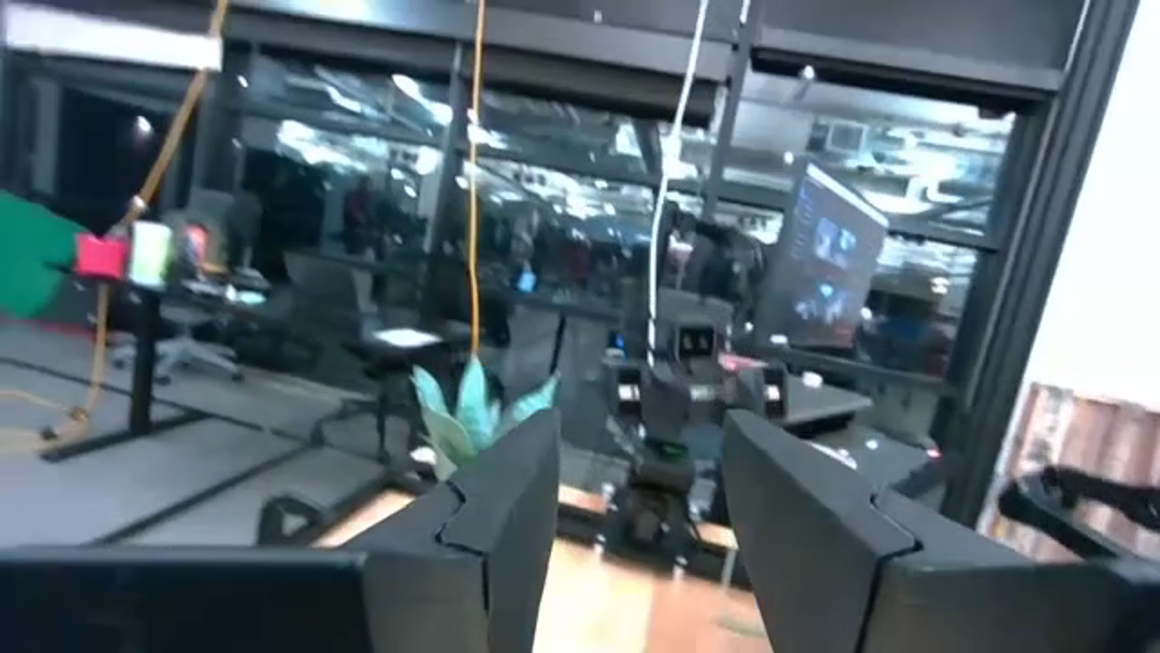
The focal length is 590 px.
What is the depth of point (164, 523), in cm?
200.9
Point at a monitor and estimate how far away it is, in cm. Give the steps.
Location: (823, 262)
Edge pixels: (796, 344), (848, 188)
Apparent span = sqrt((848 - 796)^2 + (344 - 188)^2) = 164 px
Actual span ≈ 37.7 cm
Depth = focal length * actual span / apparent span = 590 * 37.7 / 164 = 135.6 cm
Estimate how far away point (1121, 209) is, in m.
3.081
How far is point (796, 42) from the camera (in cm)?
296.0
